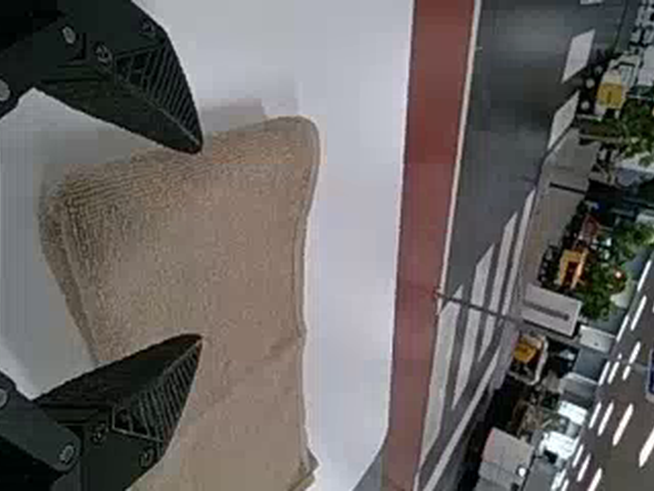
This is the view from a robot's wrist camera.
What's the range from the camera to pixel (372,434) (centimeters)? 68.3 centimeters
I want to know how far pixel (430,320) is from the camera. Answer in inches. 142.3 inches
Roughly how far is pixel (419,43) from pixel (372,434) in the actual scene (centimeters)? 197.6 centimeters
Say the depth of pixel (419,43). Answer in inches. 84.0 inches
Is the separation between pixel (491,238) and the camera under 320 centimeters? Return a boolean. false
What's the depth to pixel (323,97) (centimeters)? 35.7 centimeters
